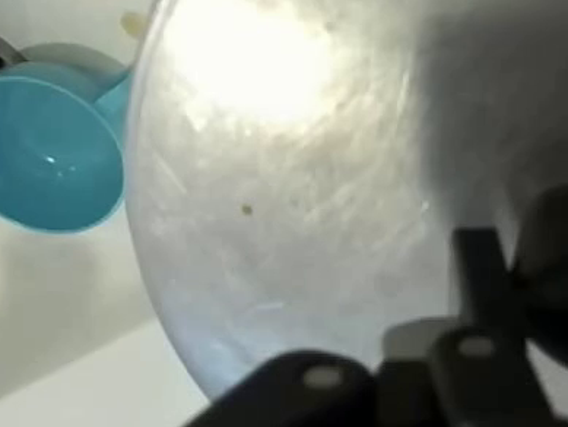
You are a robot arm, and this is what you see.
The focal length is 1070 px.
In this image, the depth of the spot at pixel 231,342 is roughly 19.5 centimeters.
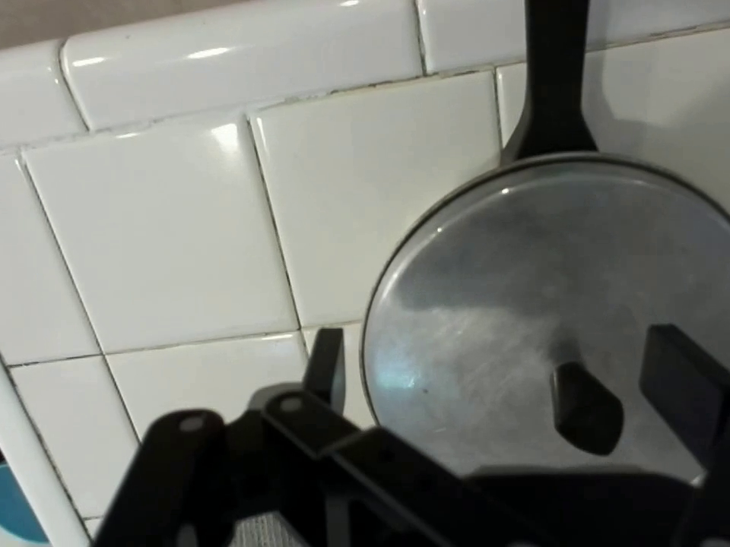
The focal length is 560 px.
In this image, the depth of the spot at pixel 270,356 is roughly 29.9 centimeters.
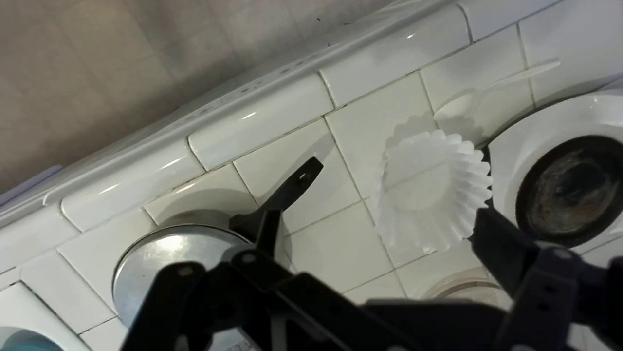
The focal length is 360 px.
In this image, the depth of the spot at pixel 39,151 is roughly 127.2 centimeters.
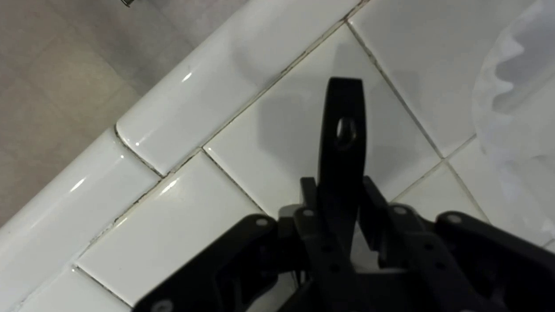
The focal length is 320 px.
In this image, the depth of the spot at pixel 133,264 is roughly 20.8 centimeters.
